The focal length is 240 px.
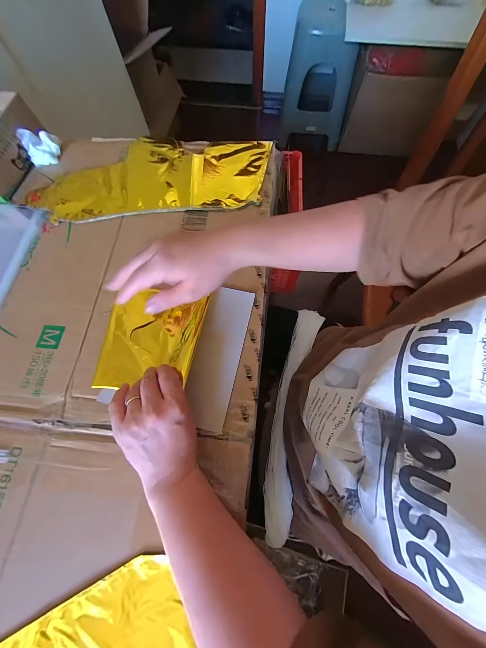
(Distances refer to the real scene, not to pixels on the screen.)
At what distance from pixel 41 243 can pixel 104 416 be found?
0.310 meters

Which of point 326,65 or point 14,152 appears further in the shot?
point 326,65

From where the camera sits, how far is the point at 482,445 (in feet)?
0.515

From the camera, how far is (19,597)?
0.795 feet

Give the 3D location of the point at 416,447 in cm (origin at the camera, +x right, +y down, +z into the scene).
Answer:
(13.1, 9.4, 18.2)

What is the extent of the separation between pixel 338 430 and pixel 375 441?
75mm

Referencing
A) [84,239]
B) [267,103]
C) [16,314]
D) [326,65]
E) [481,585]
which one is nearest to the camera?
[481,585]

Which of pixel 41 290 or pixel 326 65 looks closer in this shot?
pixel 41 290

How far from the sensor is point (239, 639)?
6.64 inches

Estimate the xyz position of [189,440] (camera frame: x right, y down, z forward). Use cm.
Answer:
(-5.6, 12.0, 24.8)

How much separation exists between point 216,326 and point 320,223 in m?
0.180

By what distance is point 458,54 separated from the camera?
1.130 metres

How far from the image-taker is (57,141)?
0.464m

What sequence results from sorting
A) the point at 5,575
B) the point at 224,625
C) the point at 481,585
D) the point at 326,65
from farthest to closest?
the point at 326,65
the point at 5,575
the point at 224,625
the point at 481,585

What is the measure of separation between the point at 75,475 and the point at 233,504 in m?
0.187

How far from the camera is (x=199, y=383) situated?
302 millimetres

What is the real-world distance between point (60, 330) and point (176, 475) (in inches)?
10.39

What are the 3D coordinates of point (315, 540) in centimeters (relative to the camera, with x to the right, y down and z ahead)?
(12.0, 35.7, 39.6)

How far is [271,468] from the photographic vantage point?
0.428 metres

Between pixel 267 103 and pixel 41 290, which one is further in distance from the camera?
pixel 267 103

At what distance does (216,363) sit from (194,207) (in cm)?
26.8

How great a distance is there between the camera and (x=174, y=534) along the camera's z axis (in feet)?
0.706

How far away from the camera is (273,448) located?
44.5 centimetres
